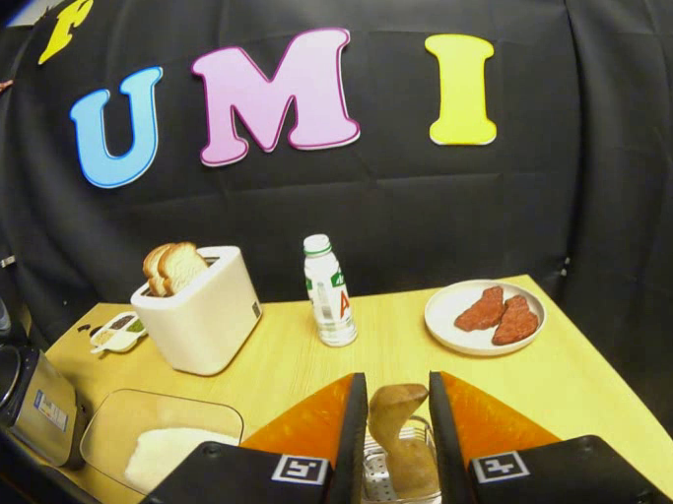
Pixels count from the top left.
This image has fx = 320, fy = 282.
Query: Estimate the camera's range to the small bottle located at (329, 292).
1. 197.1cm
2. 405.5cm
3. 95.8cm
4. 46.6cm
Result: 4
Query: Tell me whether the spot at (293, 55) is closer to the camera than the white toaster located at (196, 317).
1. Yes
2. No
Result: 2
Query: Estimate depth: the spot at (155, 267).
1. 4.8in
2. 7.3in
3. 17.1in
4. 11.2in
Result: 3
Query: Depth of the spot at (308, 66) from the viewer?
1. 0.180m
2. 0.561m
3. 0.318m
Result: 2
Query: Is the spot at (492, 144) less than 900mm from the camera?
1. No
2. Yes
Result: 2
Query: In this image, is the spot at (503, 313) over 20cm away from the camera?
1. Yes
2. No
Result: 1
